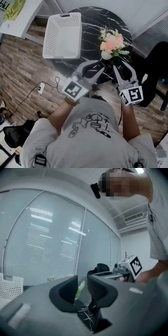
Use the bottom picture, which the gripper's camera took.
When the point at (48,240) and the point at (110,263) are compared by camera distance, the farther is the point at (110,263).
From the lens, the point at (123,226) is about 212 centimetres away.
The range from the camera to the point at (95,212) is 125 centimetres.
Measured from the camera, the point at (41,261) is 52 centimetres away.
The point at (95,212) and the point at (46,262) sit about 176 centimetres from each other.
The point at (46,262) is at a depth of 55 centimetres.
